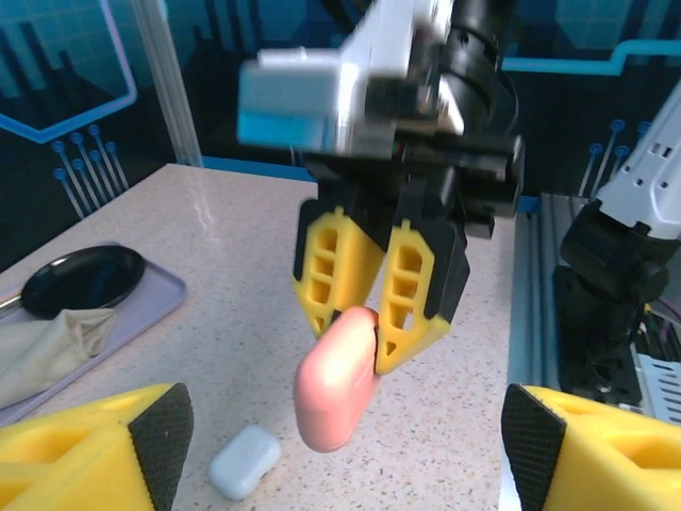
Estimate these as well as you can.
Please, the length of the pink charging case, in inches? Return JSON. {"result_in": 2.3}
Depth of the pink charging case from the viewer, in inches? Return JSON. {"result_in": 5.8}
